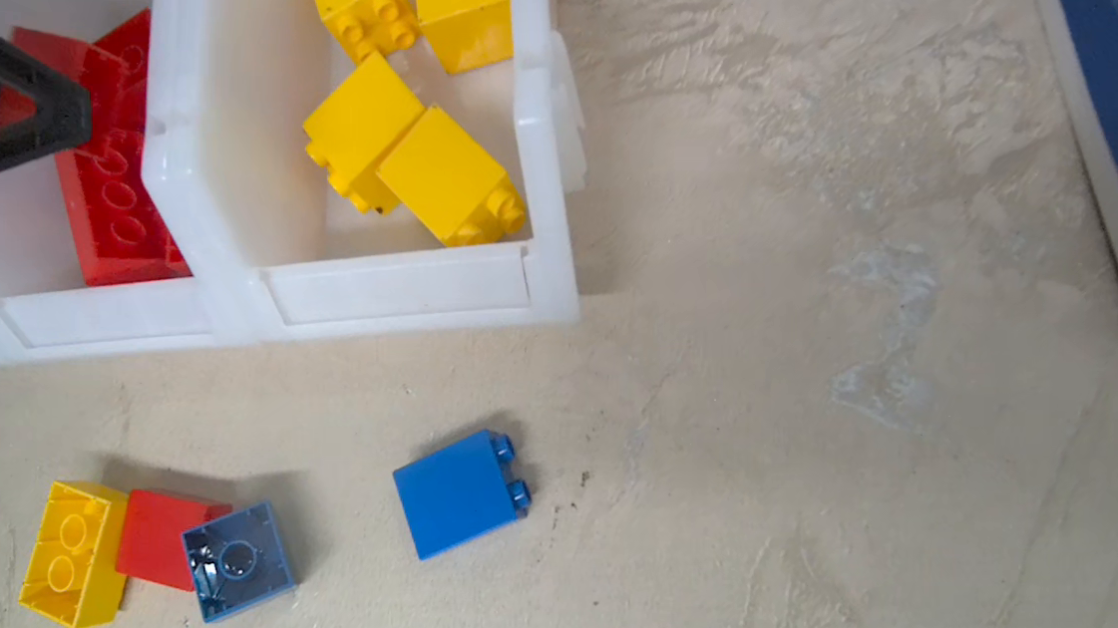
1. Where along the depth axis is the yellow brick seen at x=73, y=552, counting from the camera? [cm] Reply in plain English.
From where the picture was taken, the yellow brick seen at x=73, y=552 is about 27.4 cm away.
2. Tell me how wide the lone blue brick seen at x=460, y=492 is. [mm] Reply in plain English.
Measured across, the lone blue brick seen at x=460, y=492 comes to 42 mm.
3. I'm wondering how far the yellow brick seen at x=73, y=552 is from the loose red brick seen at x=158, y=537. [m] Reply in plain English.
The actual distance between the loose red brick seen at x=158, y=537 and the yellow brick seen at x=73, y=552 is close to 0.040 m.
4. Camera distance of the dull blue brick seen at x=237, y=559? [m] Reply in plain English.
The dull blue brick seen at x=237, y=559 has a depth from the camera of 0.247 m.
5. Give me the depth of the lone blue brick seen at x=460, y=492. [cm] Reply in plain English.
In this image, the depth of the lone blue brick seen at x=460, y=492 is roughly 23.6 cm.
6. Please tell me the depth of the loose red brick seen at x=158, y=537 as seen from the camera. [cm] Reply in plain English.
From where the picture was taken, the loose red brick seen at x=158, y=537 is about 26.6 cm away.
